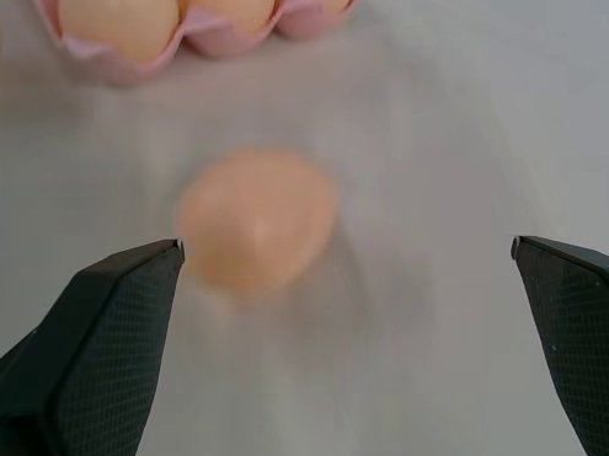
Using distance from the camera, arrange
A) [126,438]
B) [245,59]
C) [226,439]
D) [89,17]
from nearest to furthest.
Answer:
[126,438]
[226,439]
[89,17]
[245,59]

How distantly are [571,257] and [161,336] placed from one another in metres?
0.075

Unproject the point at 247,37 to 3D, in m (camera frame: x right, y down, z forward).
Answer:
(-0.023, -0.078, 0.197)

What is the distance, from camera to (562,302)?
8.2cm

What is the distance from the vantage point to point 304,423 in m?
0.133

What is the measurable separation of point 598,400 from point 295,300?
9.7cm

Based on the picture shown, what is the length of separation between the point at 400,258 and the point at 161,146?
0.101 metres

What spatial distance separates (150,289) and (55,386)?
0.029 meters

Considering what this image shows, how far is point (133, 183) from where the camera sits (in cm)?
17.8

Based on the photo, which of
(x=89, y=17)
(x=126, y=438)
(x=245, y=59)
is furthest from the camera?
(x=245, y=59)

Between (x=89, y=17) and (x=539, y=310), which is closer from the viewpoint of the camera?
(x=539, y=310)

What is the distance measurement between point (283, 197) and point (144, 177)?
0.219 feet

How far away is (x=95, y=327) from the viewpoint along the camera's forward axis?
2.60 inches

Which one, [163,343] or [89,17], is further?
[89,17]

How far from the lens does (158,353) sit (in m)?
0.090

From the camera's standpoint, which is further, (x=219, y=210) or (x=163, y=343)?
(x=219, y=210)

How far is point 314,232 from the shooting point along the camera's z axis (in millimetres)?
145

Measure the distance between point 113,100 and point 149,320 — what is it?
14.1 centimetres

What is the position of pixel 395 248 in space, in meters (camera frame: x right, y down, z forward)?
(0.032, 0.007, 0.172)

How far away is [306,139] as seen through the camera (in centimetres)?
20.6

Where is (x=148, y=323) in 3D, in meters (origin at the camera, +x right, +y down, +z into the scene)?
(-0.027, 0.017, 0.085)

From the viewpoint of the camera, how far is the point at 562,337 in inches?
3.25

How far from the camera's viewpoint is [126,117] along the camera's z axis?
196mm
